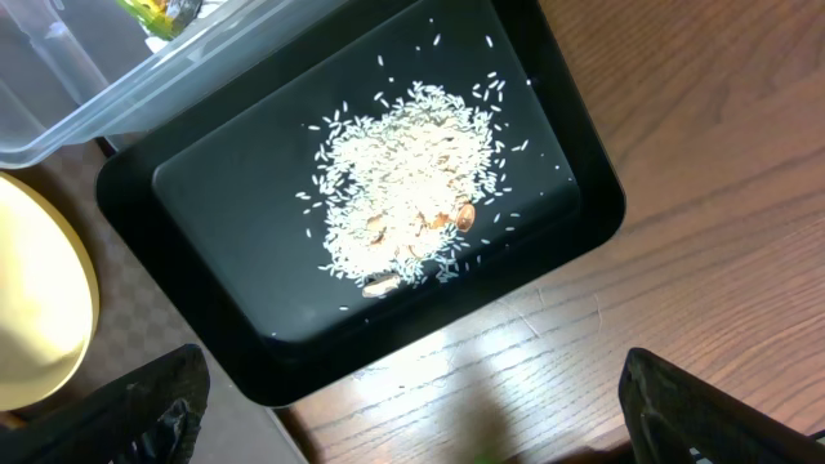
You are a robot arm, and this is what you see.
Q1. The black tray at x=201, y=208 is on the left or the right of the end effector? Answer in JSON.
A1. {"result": "left"}

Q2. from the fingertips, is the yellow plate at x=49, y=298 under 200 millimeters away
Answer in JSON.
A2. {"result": false}

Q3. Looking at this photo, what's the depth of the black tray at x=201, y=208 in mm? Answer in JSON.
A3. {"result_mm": 281}

